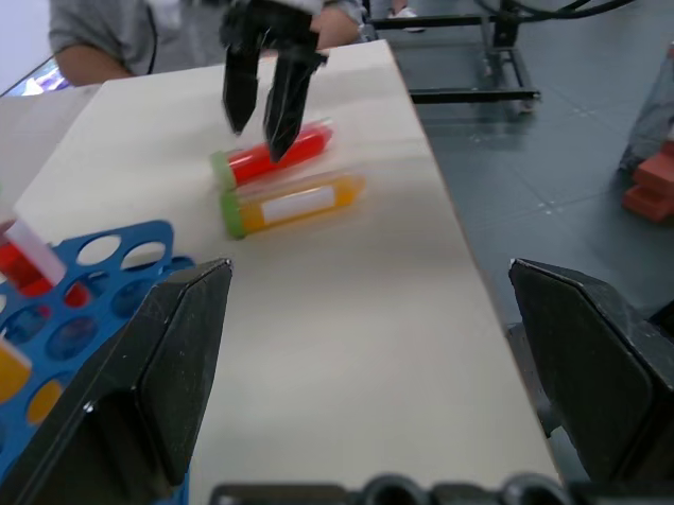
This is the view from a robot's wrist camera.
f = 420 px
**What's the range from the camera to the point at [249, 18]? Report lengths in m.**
0.274 m

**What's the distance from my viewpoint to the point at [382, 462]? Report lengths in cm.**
20.0 cm

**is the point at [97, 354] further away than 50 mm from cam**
Yes

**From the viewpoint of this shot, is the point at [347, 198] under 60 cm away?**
Yes

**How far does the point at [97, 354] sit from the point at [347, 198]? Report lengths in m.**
0.271 m

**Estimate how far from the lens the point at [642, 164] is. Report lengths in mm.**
1170 mm

